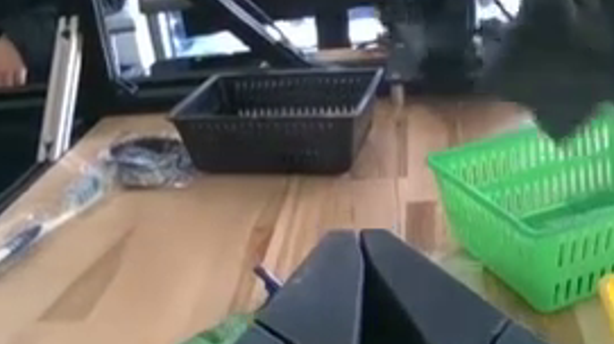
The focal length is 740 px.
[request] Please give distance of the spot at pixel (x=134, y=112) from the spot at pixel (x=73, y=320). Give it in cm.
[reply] approx 36.1 centimetres
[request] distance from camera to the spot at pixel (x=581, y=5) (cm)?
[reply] I'd say 22.4 centimetres.
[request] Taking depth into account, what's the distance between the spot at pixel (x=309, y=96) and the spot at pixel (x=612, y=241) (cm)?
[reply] I'd say 32.5 centimetres.
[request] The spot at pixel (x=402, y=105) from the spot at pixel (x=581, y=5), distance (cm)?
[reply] They're about 45.4 centimetres apart.
